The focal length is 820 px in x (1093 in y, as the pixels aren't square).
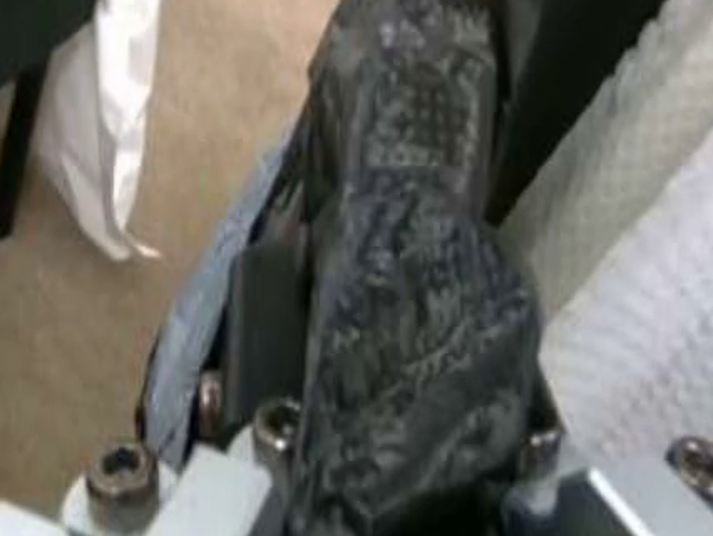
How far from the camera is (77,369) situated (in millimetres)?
738

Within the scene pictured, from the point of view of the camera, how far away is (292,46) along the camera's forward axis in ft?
4.176

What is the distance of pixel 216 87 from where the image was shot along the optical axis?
110.4 centimetres

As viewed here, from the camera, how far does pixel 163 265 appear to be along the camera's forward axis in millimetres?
869

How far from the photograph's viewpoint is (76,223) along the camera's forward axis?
0.836 metres

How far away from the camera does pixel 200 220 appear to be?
3.076 ft

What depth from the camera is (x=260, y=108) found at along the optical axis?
1132mm

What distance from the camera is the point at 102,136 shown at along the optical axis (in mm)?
754

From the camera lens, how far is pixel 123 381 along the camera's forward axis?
759mm
